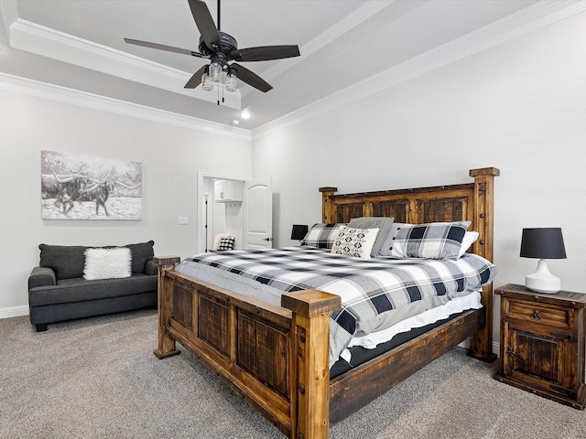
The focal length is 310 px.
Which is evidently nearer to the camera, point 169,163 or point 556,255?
point 556,255

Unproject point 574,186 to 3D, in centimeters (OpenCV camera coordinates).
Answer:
(211, -25, 234)

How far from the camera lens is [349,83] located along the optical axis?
153 inches

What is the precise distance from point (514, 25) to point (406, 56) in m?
0.92

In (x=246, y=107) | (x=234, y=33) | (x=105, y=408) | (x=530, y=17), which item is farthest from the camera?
(x=246, y=107)

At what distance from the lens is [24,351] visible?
2725mm

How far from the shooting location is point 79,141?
4.18 meters

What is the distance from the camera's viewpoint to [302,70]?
12.0 ft

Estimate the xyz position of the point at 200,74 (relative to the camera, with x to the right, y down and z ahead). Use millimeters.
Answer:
(-788, -1243, 2682)

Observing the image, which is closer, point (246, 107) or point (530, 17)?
point (530, 17)

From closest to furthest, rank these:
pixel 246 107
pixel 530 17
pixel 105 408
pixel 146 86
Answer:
pixel 105 408 → pixel 530 17 → pixel 146 86 → pixel 246 107

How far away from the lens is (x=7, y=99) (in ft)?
12.3

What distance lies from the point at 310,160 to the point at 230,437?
3701 mm

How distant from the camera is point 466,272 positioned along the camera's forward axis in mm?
2324

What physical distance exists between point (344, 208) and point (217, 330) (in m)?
2.45

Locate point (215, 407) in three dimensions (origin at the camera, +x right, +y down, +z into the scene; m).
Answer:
(-0.47, 1.14, 1.91)

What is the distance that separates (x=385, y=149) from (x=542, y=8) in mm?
1713

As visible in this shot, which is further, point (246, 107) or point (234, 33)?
point (246, 107)

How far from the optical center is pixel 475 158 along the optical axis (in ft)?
9.51

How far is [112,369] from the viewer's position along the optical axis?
239 centimetres

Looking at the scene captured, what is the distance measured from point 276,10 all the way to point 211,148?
289 centimetres

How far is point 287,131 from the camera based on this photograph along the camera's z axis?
511 centimetres

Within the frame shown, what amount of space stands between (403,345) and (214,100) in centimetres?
401
